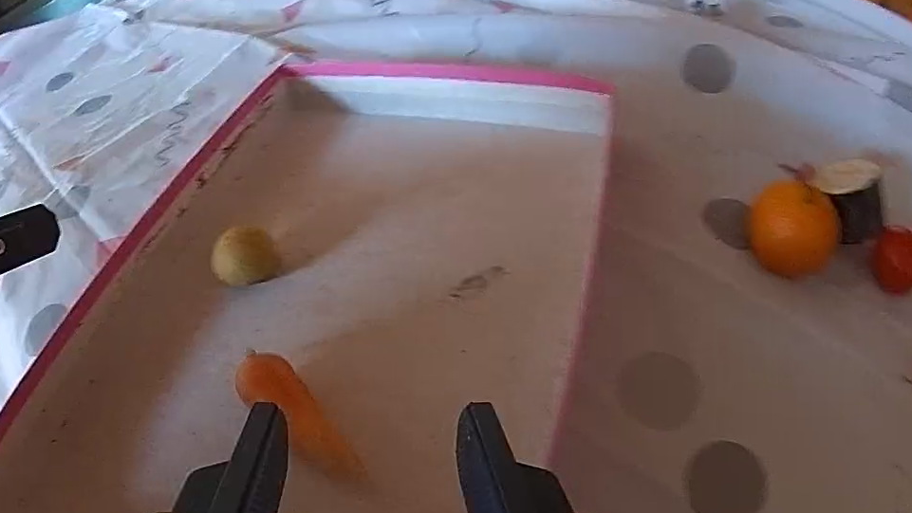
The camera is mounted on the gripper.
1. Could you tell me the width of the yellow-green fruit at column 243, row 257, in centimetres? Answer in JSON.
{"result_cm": 2.9}
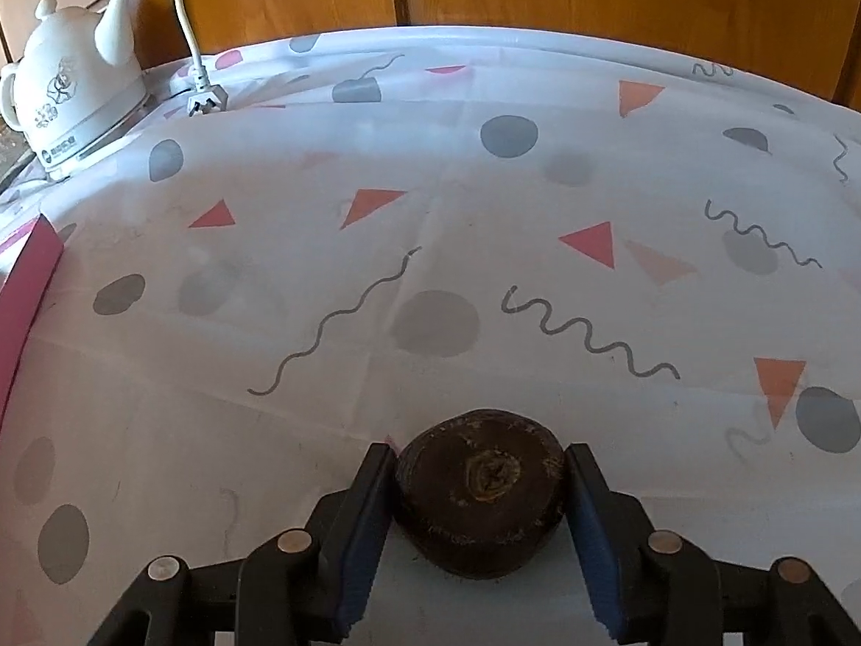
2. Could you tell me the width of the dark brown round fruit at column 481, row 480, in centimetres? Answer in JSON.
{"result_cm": 4.0}
